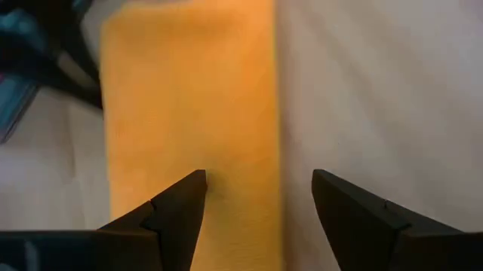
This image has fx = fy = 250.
Up or down in my own frame, to aim at the fabric @ (189,52)?
Up

Would you say the fabric @ (189,52) is left or right of the gripper?
Left

In gripper-forward terms, how far away is the fabric @ (189,52) from the tips? No need to be exact.
49 mm

